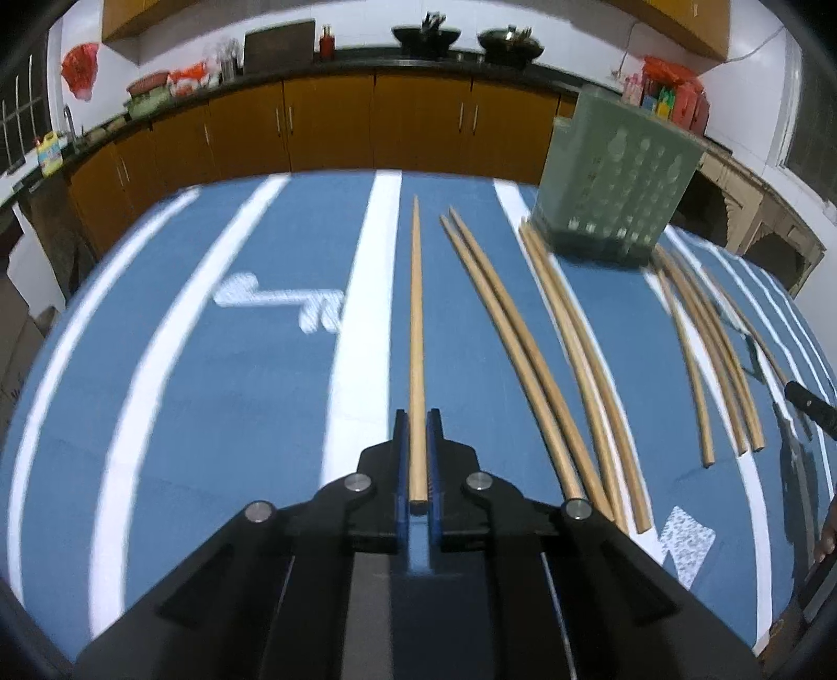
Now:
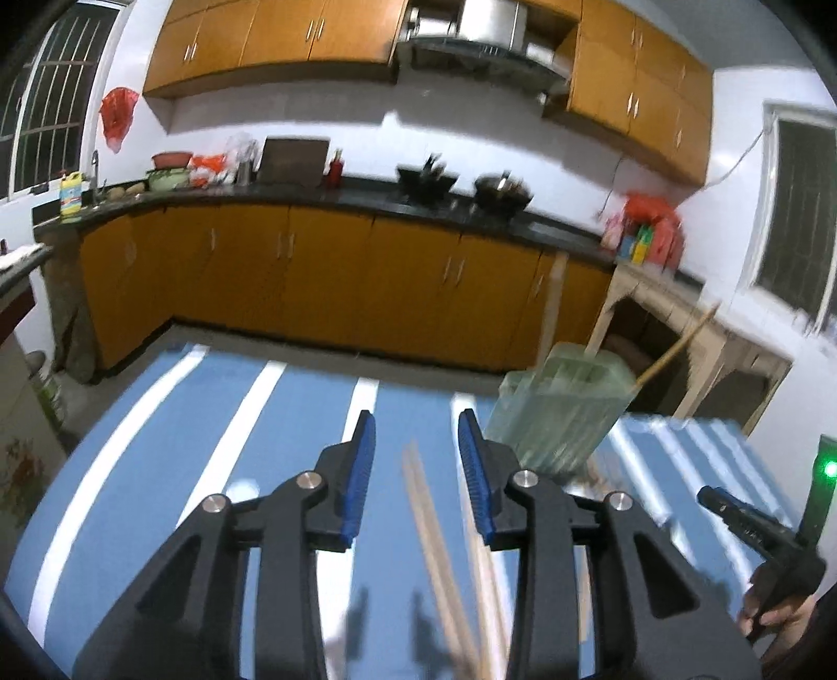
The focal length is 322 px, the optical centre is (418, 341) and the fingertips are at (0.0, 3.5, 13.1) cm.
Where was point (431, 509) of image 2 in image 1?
[491, 271]
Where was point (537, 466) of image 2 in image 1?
[605, 237]
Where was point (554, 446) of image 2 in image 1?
[620, 216]
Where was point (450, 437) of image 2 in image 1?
[497, 210]
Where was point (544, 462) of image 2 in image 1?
[612, 234]
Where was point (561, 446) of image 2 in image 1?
[628, 216]
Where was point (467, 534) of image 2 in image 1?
[545, 298]
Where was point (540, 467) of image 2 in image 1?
[609, 239]
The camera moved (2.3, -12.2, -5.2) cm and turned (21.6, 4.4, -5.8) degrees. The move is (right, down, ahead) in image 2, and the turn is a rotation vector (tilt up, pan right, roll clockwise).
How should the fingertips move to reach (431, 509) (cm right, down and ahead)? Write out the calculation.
In image 1: (491, 271)
Lens distortion: too large to triangulate
Estimated depth: about 28.3 cm
Right of the camera: about 1.3 cm
Down from the camera: about 16.4 cm
Offset = (right, down, depth) - fingertips = (1.3, 16.4, 28.3) - (0.0, 3.5, 13.1) = (1.3, 12.9, 15.2) cm
Between the fingers? no
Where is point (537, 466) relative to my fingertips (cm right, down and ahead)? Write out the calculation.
In image 1: (605, 237)
Lens distortion: too large to triangulate
Estimated depth: about 31.1 cm
Right of the camera: about 12.9 cm
Down from the camera: about 13.5 cm
Offset = (right, down, depth) - fingertips = (12.9, 13.5, 31.1) - (0.0, 3.5, 13.1) = (12.9, 10.0, 18.0) cm
Between the fingers? no
